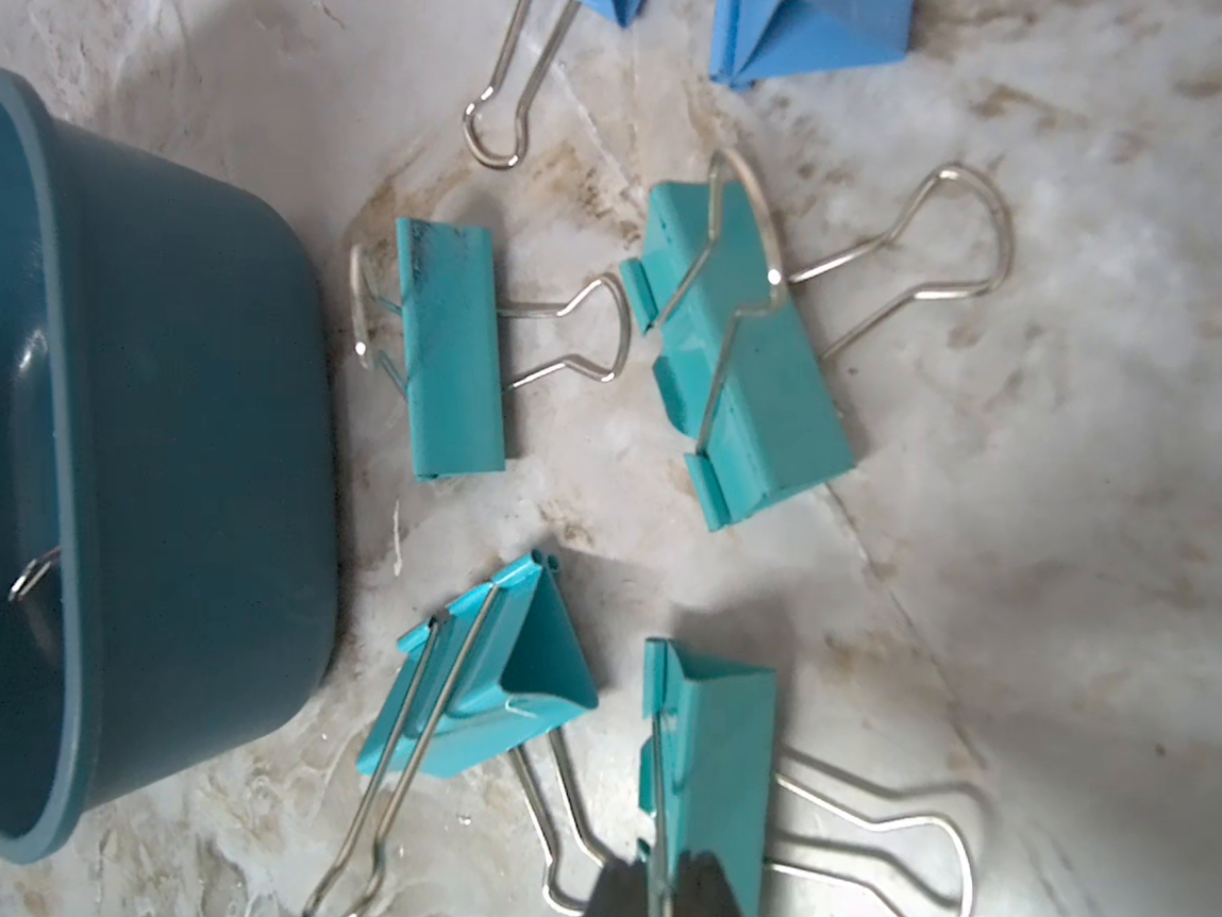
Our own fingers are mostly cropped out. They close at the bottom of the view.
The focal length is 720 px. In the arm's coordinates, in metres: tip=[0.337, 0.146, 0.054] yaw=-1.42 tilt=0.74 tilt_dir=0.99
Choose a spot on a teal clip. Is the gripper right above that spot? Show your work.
Teal clip: at (717, 767)
Where the gripper would land: (775, 803)
Gap right in the image ≈ -0.006 m
Gap up in the image ≈ 0.007 m
Image right, in the arm's axes = (cos(yaw), sin(yaw)) = (cos(-1.42), sin(-1.42)) = (0.150, -0.989)
Image up, in the arm's axes = (-sin(yaw), cos(yaw)) = (0.989, 0.150)
Move = gap right * image right + gap up * image up = -0.006 * (0.150, -0.989) + 0.007 * (0.989, 0.150) = (0.006, 0.007) m
Goal = tip + move = (0.337, 0.146) + (0.006, 0.007) = (0.343, 0.153) m
Length of the move = sqrt(0.006^2 + 0.007^2) = 0.009 m
Lined up (within 0.02 m)? 0.009 < 0.02, so yes
